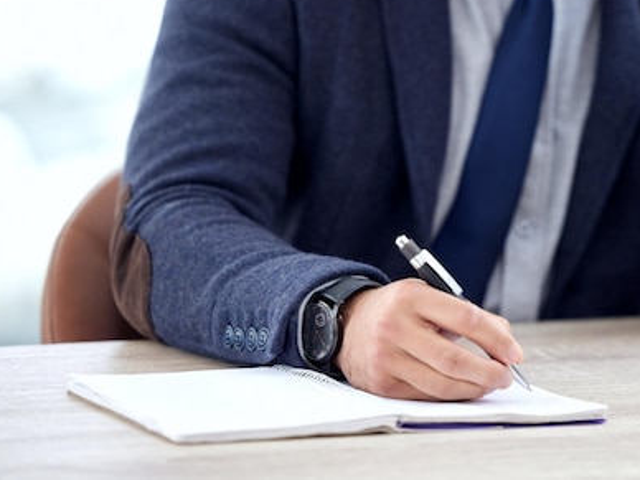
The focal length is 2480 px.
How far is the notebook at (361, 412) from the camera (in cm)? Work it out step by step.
Edges: (137, 426), (606, 405)
Actual size ≈ 29.8 cm
Size in pixels = sqrt((606 - 137)^2 + (426 - 405)^2) = 469 px
Depth = focal length * actual size / size in pixels = 2480 * 29.8 / 469 = 157.6 cm
